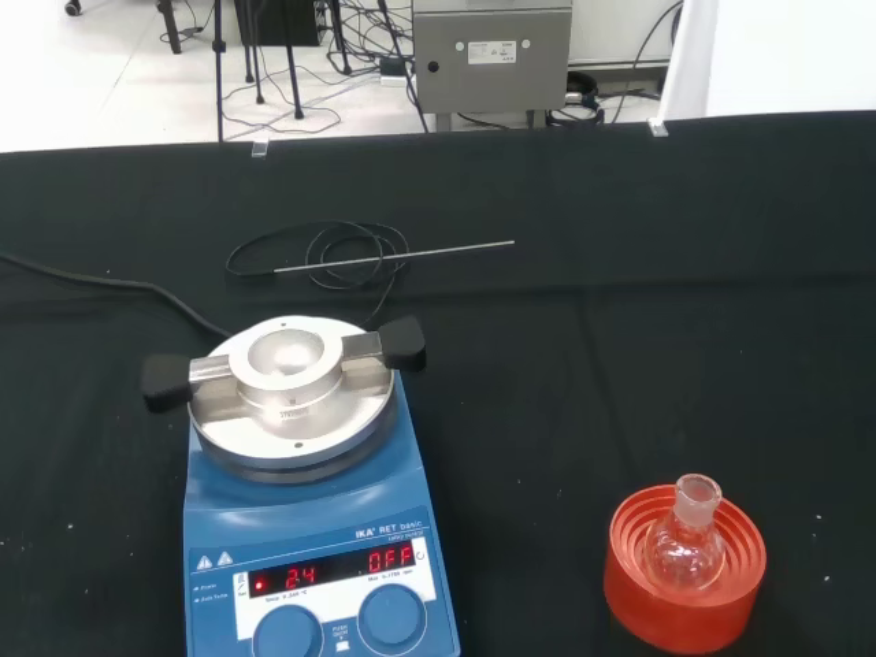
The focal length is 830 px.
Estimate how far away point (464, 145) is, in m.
1.039
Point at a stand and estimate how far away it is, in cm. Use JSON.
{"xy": [679, 620], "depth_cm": 50.3}
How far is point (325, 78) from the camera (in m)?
3.015
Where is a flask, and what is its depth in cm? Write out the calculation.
Position in the image: (685, 541)
Endpoints: (683, 477), (683, 594)
Apparent span = 594 - 477 = 117 px
True span ≈ 7.4 cm
Distance from the camera = focal length × true span / apparent span = 830 × 7.4 / 117 = 52.5 cm
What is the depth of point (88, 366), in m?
0.743
